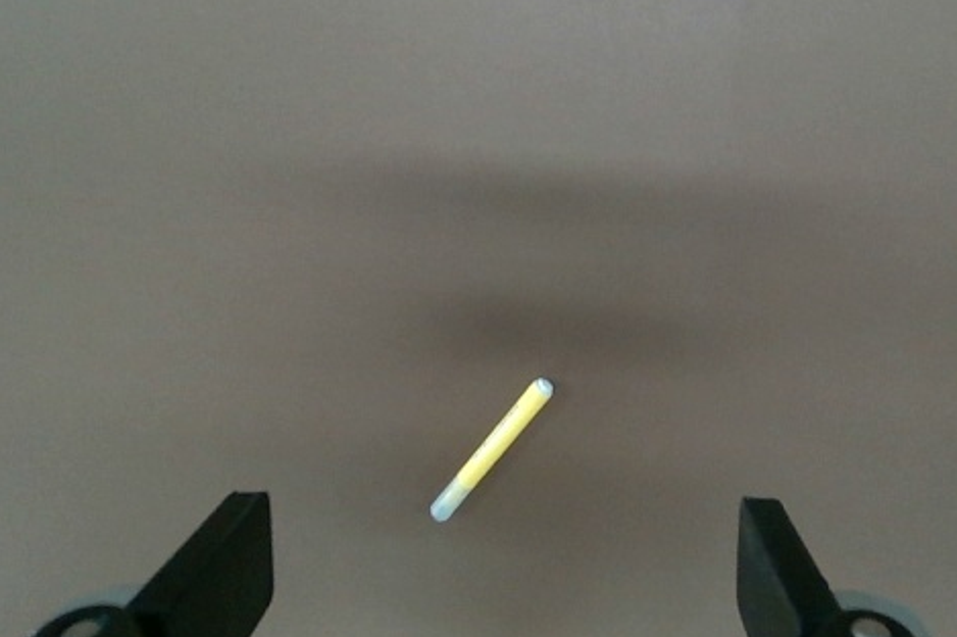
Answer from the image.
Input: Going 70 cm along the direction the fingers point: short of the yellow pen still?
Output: No.
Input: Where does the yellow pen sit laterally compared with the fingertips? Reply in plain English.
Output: 3.5 cm left, roughly.
